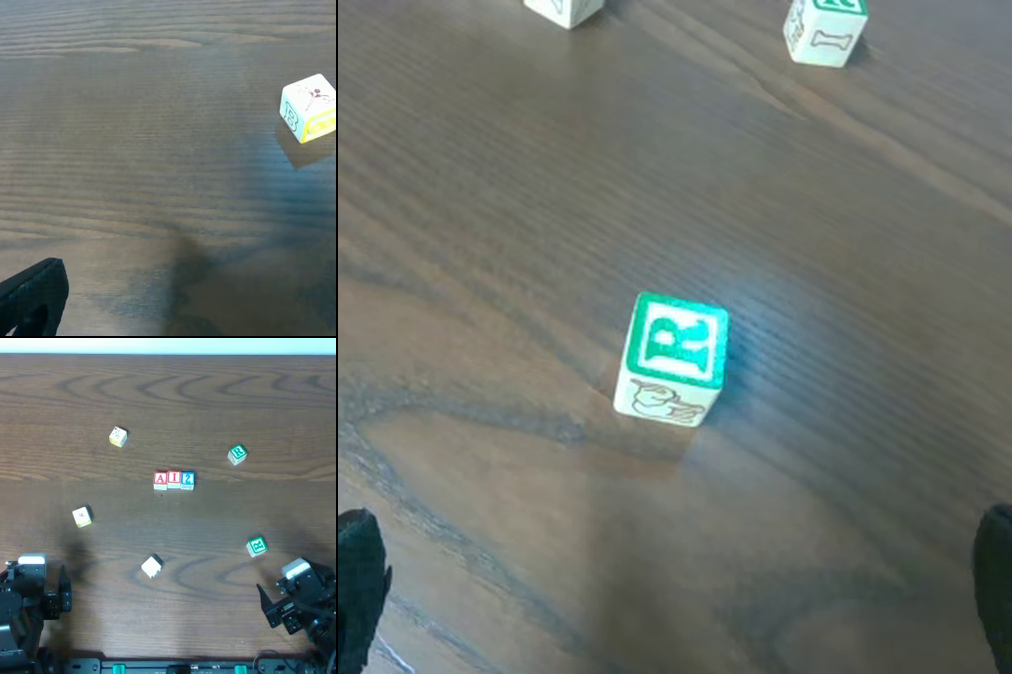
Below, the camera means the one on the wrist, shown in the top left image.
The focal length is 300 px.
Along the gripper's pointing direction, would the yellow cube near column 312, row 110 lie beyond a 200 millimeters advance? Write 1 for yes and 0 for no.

0

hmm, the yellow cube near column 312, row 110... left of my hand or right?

Right for the yellow cube near column 312, row 110.

